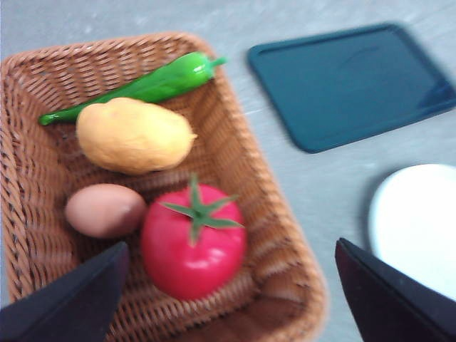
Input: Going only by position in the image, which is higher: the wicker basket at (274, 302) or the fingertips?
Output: The fingertips
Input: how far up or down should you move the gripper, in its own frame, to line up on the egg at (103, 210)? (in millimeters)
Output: 44 mm down
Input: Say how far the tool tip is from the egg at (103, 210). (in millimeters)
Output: 161 mm
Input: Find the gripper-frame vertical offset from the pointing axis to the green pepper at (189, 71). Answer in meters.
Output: 0.053 m up
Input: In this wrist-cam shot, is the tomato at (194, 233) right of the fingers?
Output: No
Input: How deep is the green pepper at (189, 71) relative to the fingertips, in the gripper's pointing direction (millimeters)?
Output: 201 mm
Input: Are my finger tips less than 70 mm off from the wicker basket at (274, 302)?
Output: No
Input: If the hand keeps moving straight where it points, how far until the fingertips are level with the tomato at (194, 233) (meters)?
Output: 0.083 m
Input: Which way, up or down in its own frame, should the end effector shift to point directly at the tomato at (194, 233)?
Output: Down
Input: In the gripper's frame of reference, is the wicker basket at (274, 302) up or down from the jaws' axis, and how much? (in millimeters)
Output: 111 mm down
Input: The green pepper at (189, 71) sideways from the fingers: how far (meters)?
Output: 0.041 m to the left
